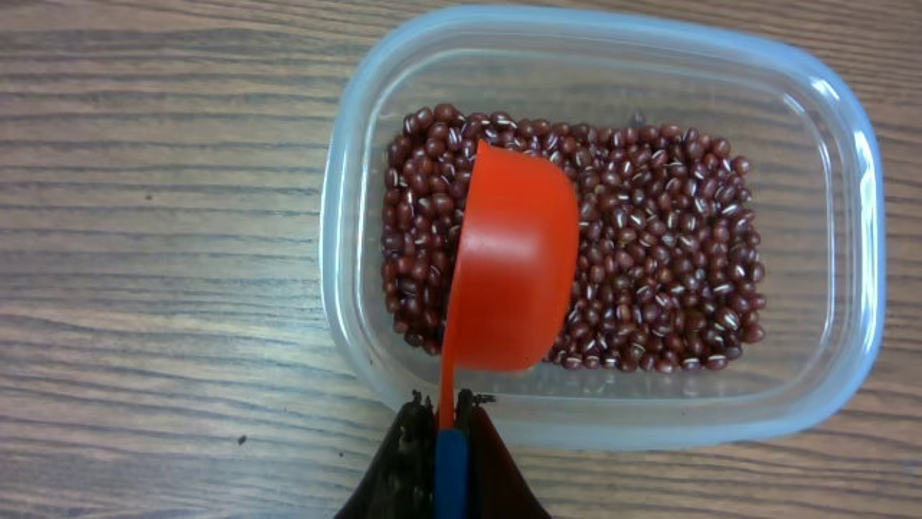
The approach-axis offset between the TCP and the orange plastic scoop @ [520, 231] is 3.6 centimeters.
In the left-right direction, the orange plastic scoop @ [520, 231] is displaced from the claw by 1.6 centimeters right.
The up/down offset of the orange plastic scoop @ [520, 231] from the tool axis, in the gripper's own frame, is 2.9 centimeters up.
